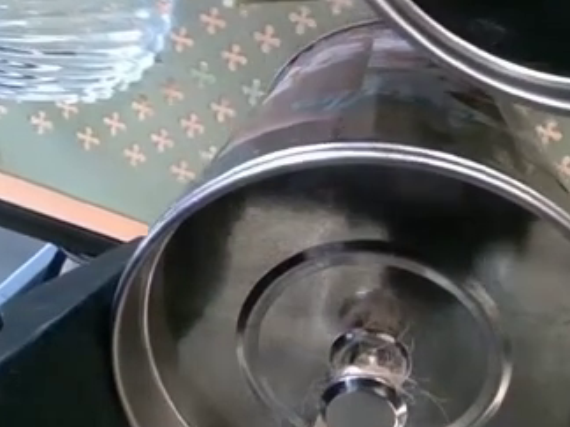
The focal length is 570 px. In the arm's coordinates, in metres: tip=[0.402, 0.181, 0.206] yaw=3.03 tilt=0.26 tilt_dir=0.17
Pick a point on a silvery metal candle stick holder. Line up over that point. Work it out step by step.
Silvery metal candle stick holder: at (380, 308)
Going straight down, the gripper lands at: (383, 255)
Offset right in the image ≈ 0.004 m
Offset up in the image ≈ 0.010 m (measured parallel to the ground, though from here the point appears below the landing spot)
Image right, in the arm's axes = (cos(yaw), sin(yaw)) = (cos(3.03), sin(3.03)) = (-0.994, 0.111)
Image up, in the arm's axes = (-sin(yaw), cos(yaw)) = (-0.111, -0.994)
Move = offset right × image right + offset up × image up = 0.004 × (-0.994, 0.111) + 0.010 × (-0.111, -0.994) = (-0.005, -0.009) m
New position = tip + move = (0.402, 0.181) + (-0.005, -0.009) = (0.397, 0.172) m
Length of the move = √((-0.005)² + (-0.009)²) = 0.010 m
Lined up before moving (within 0.02 m)? 0.010 < 0.02, so yes
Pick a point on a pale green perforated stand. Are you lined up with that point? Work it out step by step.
Pale green perforated stand: at (159, 115)
Going straight down, the gripper lands at: (383, 255)
Offset right in the image ≈ -0.078 m
Offset up in the image ≈ 0.002 m
Image right, in the arm's axes = (cos(yaw), sin(yaw)) = (cos(3.03), sin(3.03)) = (-0.994, 0.111)
Image up, in the arm's axes = (-sin(yaw), cos(yaw)) = (-0.111, -0.994)
Move = offset right × image right + offset up × image up = -0.078 × (-0.994, 0.111) + 0.002 × (-0.111, -0.994) = (0.077, -0.011) m
New position = tip + move = (0.402, 0.181) + (0.077, -0.011) = (0.479, 0.170) m
Length of the move = √(0.077² + (-0.011)²) = 0.078 m
Lined up (within 0.02 m)? 0.078 ≥ 0.02, so no
